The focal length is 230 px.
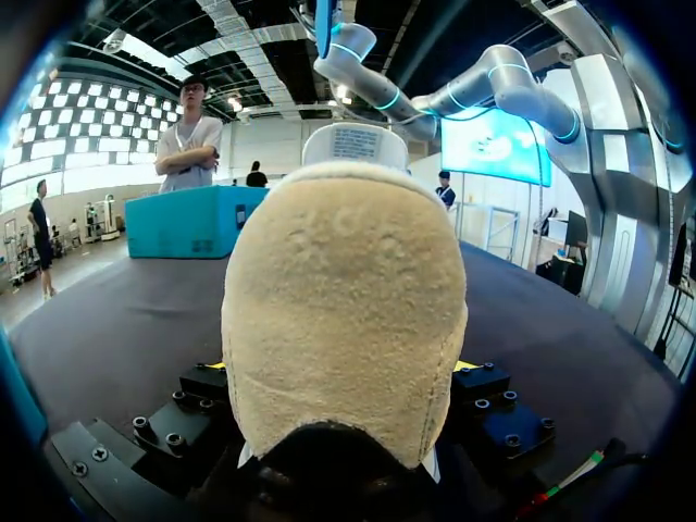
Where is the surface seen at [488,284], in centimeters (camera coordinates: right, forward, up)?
(22.8, 31.7, -2.9)

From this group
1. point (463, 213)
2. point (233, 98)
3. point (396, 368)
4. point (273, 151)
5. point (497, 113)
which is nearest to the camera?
point (396, 368)

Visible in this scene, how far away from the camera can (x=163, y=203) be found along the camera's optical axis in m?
0.347

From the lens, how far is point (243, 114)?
5.310 m

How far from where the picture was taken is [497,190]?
2.753 meters

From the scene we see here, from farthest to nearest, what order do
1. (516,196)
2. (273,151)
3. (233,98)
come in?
1. (273,151)
2. (233,98)
3. (516,196)

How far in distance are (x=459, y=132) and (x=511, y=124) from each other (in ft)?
1.663

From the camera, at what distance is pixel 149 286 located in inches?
9.77

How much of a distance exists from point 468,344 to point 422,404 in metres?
0.160

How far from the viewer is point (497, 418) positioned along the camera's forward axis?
1.83 inches

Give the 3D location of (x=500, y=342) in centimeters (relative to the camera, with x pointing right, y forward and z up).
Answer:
(14.5, 17.2, -7.1)

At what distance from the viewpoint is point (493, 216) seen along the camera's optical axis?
291.4cm

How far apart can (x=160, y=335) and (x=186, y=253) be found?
28.6 centimetres

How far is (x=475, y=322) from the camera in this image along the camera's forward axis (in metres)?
0.209

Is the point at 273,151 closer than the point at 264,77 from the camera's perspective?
No

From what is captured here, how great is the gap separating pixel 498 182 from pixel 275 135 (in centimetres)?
594.8

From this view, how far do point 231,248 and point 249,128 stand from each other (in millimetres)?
7109

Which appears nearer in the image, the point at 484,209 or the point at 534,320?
the point at 534,320

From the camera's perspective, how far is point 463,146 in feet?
5.158

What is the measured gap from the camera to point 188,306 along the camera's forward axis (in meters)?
0.215

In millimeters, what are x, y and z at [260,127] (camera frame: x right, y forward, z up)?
(-2561, 5643, 4145)

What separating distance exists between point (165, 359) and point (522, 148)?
88.18 inches
